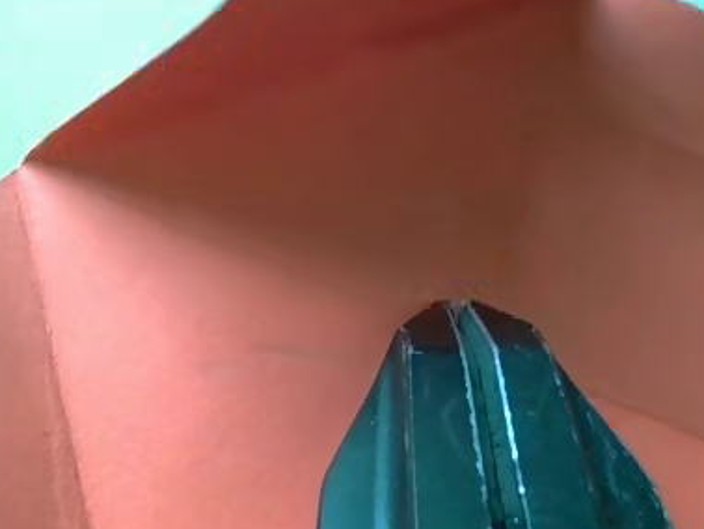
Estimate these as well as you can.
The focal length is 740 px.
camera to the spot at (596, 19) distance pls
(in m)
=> 0.124
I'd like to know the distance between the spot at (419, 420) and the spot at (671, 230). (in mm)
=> 64
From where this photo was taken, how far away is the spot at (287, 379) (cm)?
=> 9.5
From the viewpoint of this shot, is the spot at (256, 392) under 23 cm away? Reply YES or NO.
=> YES
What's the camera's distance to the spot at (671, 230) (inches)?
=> 4.3
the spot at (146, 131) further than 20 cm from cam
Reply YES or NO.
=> NO
